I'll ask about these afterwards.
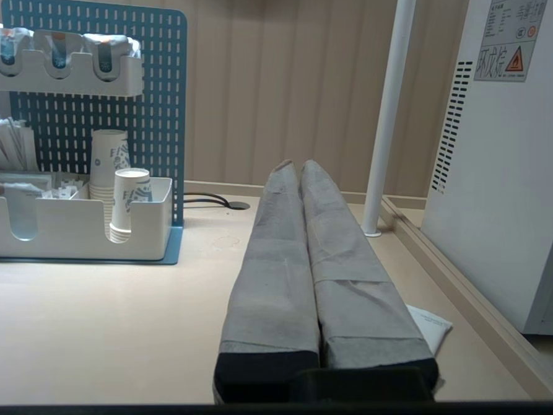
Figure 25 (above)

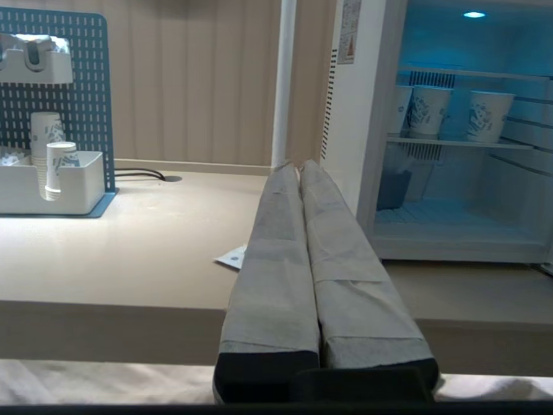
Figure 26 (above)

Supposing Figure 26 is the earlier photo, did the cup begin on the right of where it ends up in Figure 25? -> yes
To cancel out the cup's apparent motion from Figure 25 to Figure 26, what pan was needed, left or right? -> right
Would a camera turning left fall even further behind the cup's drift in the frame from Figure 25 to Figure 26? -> yes
